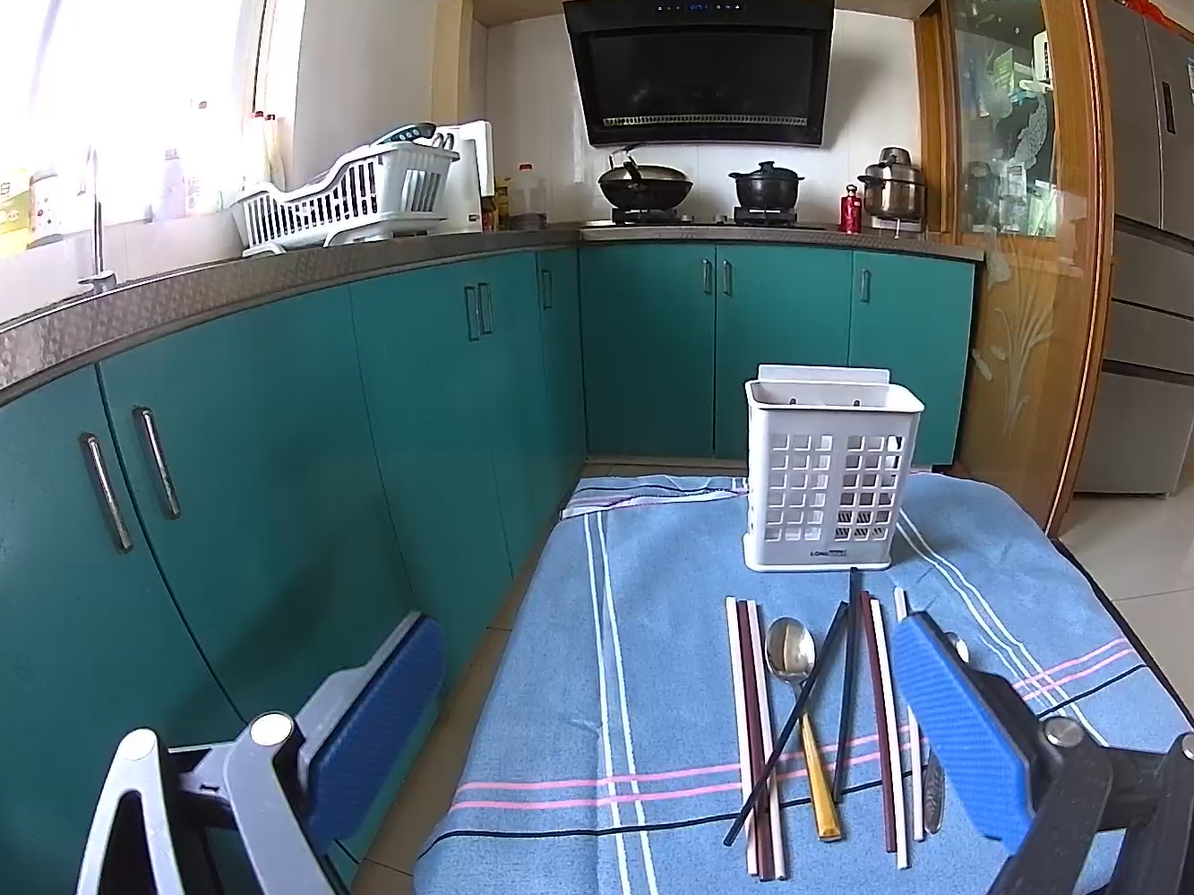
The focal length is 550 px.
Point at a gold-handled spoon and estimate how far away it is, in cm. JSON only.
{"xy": [791, 650], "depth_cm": 37.2}
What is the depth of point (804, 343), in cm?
167.8
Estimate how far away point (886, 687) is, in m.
0.345
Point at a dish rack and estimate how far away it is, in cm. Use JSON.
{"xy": [355, 196], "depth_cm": 75.4}
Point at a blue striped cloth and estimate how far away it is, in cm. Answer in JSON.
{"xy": [647, 749], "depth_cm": 31.1}
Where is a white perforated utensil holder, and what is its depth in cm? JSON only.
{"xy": [831, 487], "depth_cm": 45.1}
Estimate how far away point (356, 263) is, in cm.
58.7
